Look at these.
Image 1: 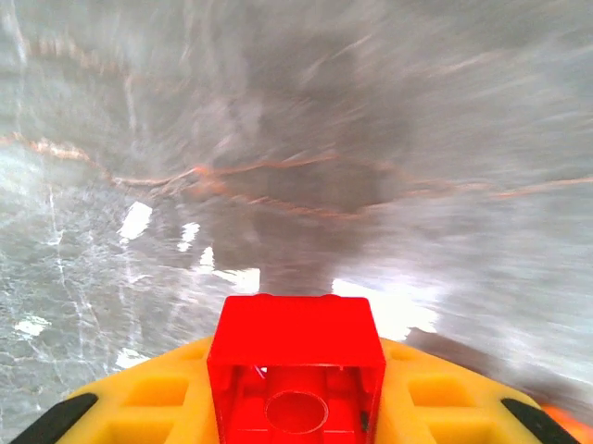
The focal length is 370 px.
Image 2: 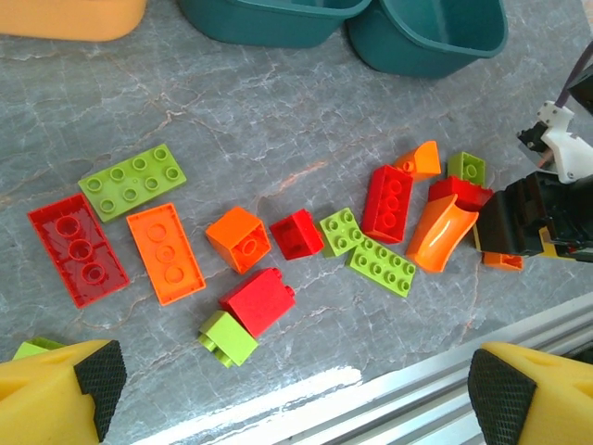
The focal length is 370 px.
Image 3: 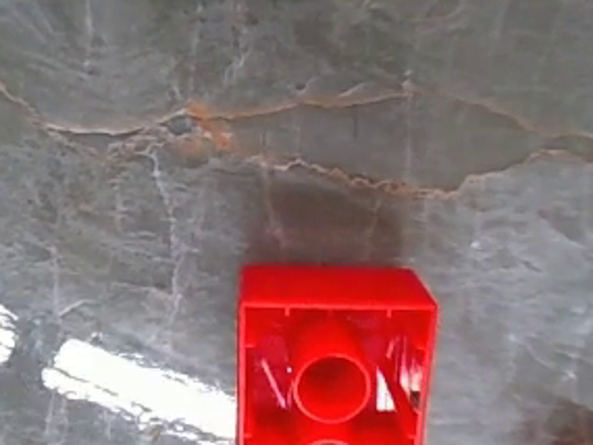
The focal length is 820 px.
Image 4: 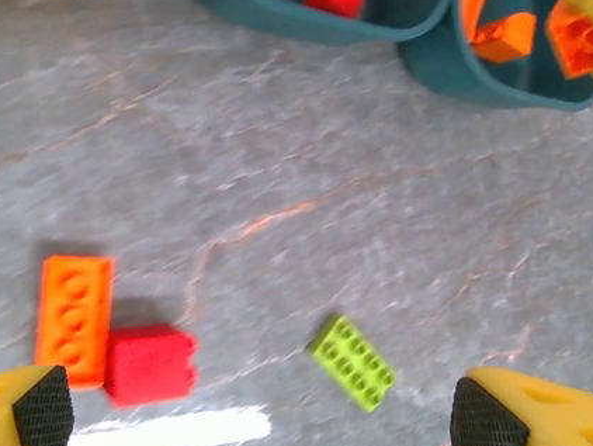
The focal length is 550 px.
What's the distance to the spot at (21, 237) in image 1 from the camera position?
11.3 centimeters.

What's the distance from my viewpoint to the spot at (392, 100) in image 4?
39.1 centimeters.

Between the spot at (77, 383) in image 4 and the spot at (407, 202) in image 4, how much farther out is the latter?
13.0 centimeters.

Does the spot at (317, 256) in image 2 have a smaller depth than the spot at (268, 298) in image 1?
Nope.

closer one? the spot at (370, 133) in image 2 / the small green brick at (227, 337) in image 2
The small green brick at (227, 337) in image 2.

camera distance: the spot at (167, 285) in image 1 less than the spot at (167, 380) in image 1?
Nope.

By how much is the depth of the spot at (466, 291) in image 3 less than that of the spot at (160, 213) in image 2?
9.8 centimeters.

